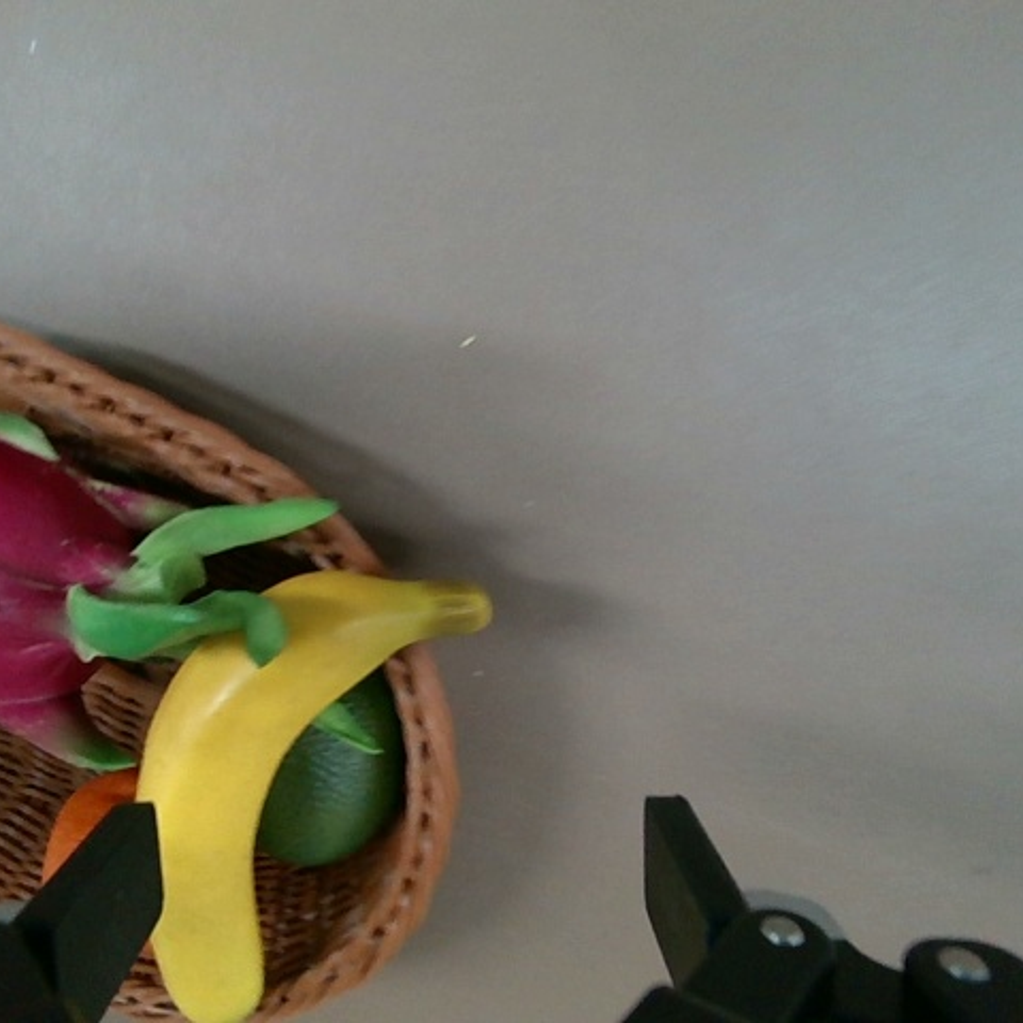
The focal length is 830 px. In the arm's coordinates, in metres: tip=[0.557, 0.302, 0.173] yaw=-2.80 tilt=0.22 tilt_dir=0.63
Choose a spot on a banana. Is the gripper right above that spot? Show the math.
Banana: pixel (231, 715)
Spot straight below the gripper: (518, 586)
Error right in the picture ~ -0.068 m
Error up in the picture ~ -0.011 m
Picture right, in the arm's axes = (cos(yaw), sin(yaw)) = (cos(-2.80), sin(-2.80)) = (-0.942, -0.335)
Picture up, in the arm's axes = (-sin(yaw), cos(yaw)) = (0.335, -0.942)
Move = error right * picture right + error up * picture up = -0.068 * (-0.942, -0.335) + (-0.011) * (0.335, -0.942) = (0.060, 0.033) m
Goal = tip + move = (0.557, 0.302) + (0.060, 0.033) = (0.617, 0.335) m
Distance to move = sqrt(0.060**2 + 0.033**2) = 0.068 m
Lined up (within 0.02 m)? 0.068 >= 0.02, so no
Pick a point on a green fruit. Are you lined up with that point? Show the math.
Green fruit: pixel (335, 793)
Spot straight below the gripper: (518, 586)
Error right in the picture ~ -0.051 m
Error up in the picture ~ -0.055 m
Picture right, in the arm's axes = (cos(yaw), sin(yaw)) = (cos(-2.80), sin(-2.80)) = (-0.942, -0.335)
Picture up, in the arm's axes = (-sin(yaw), cos(yaw)) = (0.335, -0.942)
Move = error right * picture right + error up * picture up = -0.051 * (-0.942, -0.335) + (-0.055) * (0.335, -0.942) = (0.030, 0.069) m
Goal = tip + move = (0.557, 0.302) + (0.030, 0.069) = (0.587, 0.371) m
Distance to move = sqrt(0.030**2 + 0.069**2) = 0.075 m
Lined up (within 0.02 m)? 0.075 >= 0.02, so no
